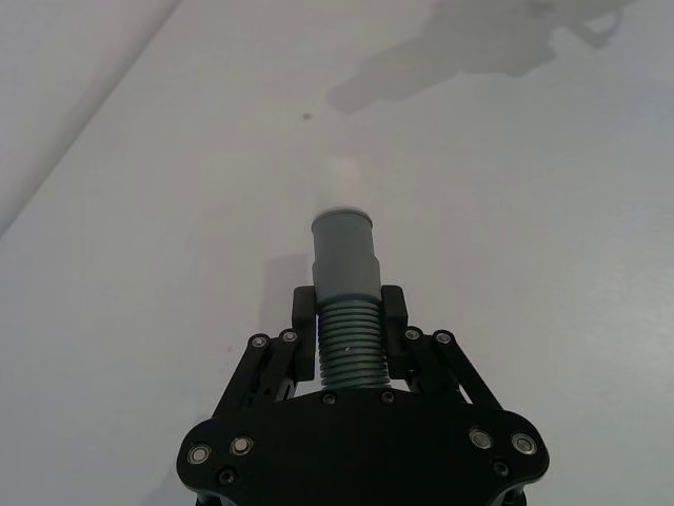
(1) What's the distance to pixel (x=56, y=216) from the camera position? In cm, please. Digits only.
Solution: 25.2
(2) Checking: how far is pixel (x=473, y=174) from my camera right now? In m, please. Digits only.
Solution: 0.265
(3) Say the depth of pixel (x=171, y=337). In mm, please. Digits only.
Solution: 221
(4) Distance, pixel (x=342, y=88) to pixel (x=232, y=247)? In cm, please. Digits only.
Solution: 15.0
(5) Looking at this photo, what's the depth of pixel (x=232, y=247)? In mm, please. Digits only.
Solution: 244
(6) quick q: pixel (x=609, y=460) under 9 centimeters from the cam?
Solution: nope
